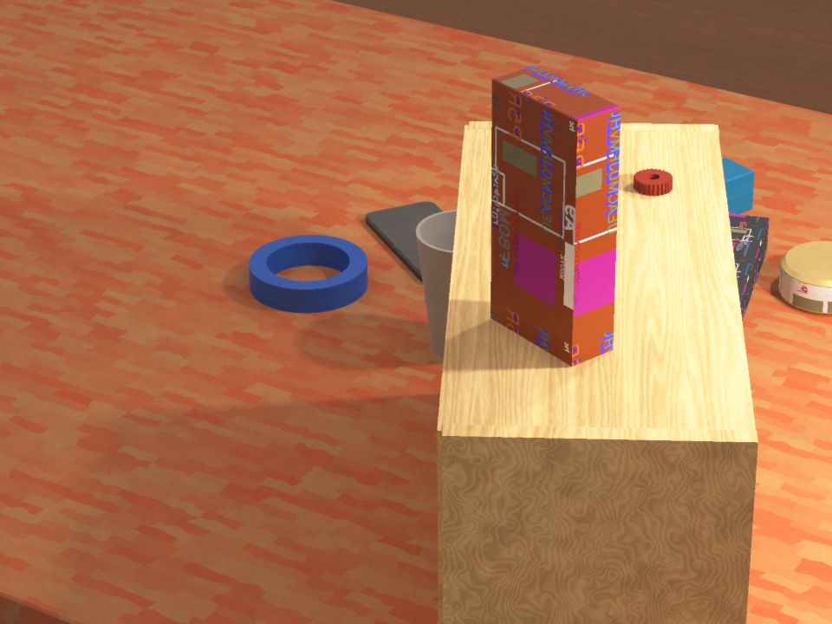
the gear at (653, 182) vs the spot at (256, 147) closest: the gear at (653, 182)
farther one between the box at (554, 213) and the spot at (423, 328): the spot at (423, 328)
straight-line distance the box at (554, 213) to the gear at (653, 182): 0.27 m
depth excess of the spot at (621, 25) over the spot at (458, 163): 2.46 m
